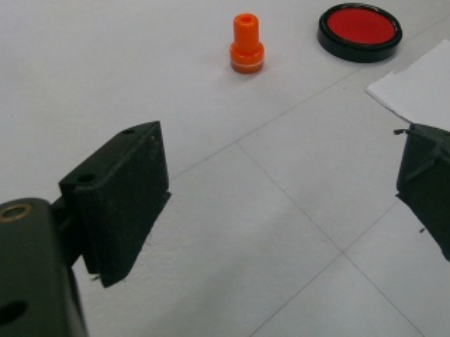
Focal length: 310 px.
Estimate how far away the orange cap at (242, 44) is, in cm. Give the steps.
Real span ≈ 2.3 cm
Opposite edges: (232, 44), (262, 44)
Span in the image = 262 − 232 = 30 px
Depth = focal length × real span ÷ span in the image = 310 × 2.3 ÷ 30 = 23.8 cm
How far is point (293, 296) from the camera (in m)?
0.14
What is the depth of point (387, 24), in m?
0.25
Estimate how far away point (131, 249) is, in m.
0.08
